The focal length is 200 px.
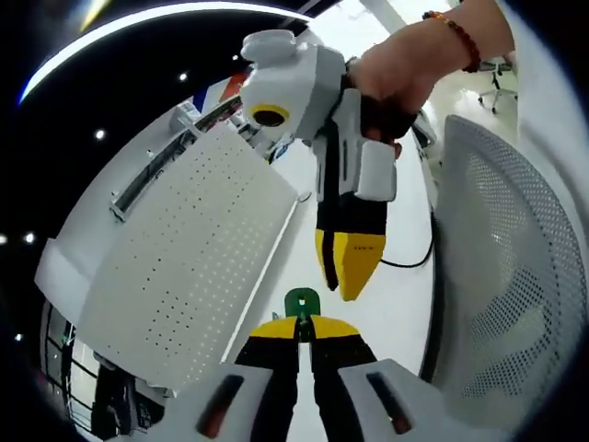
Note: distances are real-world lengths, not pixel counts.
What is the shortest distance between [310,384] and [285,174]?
0.908 m

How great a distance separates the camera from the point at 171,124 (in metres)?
2.271

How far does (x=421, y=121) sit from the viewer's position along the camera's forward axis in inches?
29.44

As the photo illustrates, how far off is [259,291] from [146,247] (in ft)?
0.996

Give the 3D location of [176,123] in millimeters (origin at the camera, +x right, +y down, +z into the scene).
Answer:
(-1895, -1555, 2245)

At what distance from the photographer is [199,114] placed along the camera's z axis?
2357mm

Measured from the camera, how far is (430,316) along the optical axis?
0.190 metres

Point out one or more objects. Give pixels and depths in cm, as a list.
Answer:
- hook (300, 301): 12.9 cm

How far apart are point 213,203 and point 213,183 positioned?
0.179ft

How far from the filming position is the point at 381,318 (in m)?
0.239

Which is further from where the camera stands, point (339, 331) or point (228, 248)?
point (228, 248)

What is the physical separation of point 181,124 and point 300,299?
3169 mm

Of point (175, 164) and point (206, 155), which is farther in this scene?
point (206, 155)

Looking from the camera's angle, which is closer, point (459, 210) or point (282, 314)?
point (459, 210)

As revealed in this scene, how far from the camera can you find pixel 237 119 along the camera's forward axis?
2.787 meters

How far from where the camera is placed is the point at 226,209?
18.88 inches

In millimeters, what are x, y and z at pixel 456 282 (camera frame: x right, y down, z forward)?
(219, 80, 198)

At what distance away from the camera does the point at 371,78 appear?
9.5 cm
